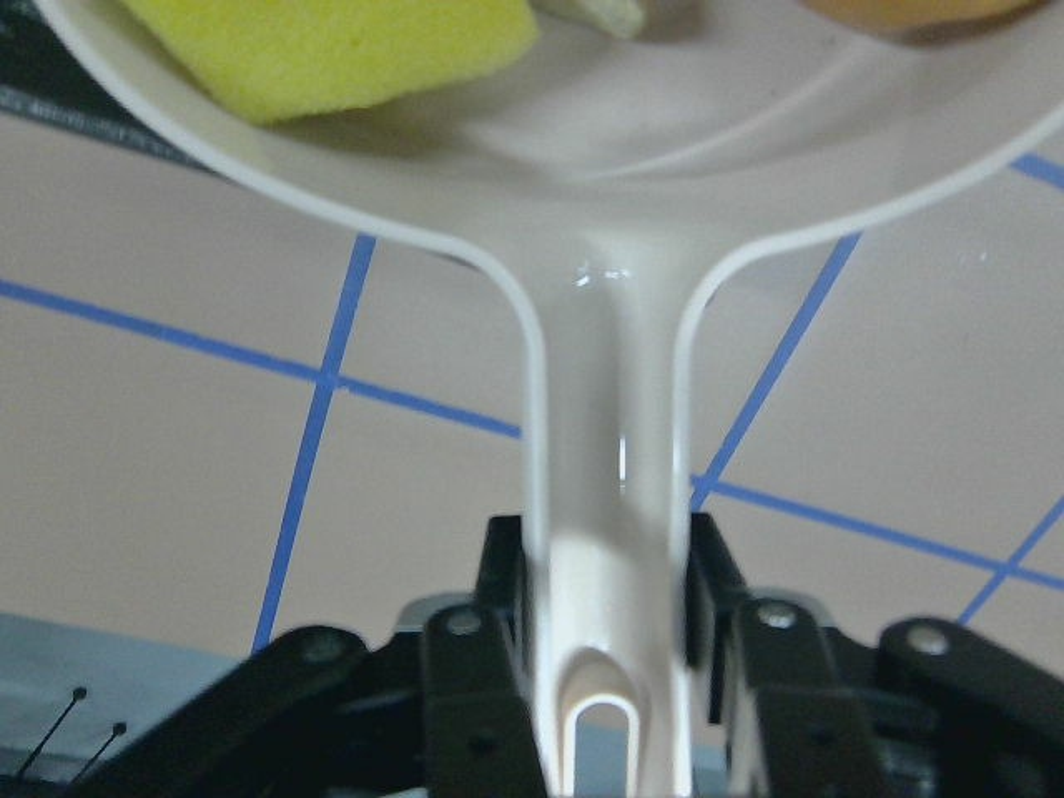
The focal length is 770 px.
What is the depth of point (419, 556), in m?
0.482
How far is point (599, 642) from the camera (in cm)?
14.5
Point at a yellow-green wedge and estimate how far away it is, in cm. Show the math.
Position in the image: (334, 50)
Opposite edges: (178, 62), (514, 62)
Apparent span = 514 − 178 = 336 px
True span ≈ 6.8 cm
Depth = focal length × true span / apparent span = 770 × 6.8 / 336 = 15.6 cm
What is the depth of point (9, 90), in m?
0.346
